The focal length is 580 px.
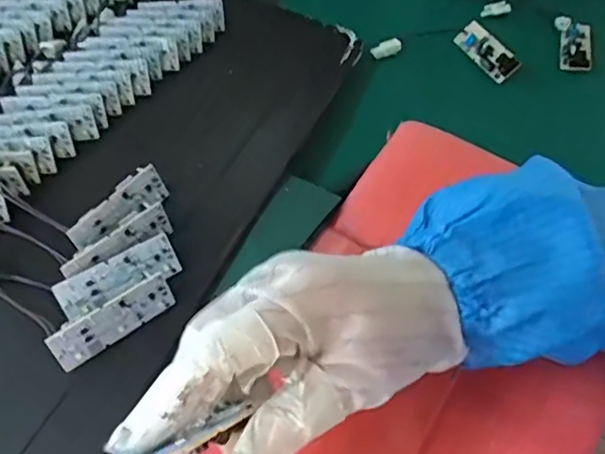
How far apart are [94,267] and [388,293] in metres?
0.174

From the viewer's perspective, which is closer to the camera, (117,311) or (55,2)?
(117,311)

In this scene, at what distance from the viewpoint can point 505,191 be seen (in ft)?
0.888

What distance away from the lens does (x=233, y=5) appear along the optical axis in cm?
49.4

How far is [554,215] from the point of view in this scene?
0.868 ft

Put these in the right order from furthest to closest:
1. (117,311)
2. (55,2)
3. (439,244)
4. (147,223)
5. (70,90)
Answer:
1. (55,2)
2. (70,90)
3. (147,223)
4. (117,311)
5. (439,244)

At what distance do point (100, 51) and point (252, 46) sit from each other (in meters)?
0.117

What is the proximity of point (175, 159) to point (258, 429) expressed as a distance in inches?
11.01

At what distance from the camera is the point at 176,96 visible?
446 mm

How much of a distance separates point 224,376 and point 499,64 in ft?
1.289

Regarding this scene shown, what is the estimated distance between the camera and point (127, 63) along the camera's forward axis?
419mm

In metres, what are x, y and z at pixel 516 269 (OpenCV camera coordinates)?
(0.096, 0.019, 0.256)

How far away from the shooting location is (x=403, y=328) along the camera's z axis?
22.4 cm

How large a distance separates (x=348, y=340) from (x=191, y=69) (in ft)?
0.989

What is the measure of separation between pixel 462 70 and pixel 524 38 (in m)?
0.060

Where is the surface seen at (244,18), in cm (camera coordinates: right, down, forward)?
(-4.9, -17.6, 48.7)

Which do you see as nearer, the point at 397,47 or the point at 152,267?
the point at 152,267

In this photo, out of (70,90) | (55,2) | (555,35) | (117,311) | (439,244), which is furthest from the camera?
(555,35)

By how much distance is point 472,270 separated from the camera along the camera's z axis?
0.823ft

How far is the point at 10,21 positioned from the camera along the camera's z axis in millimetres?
443

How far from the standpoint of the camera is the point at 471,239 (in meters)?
0.259

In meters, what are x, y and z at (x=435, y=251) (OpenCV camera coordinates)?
(0.060, 0.011, 0.258)

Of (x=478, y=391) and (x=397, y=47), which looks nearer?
(x=478, y=391)
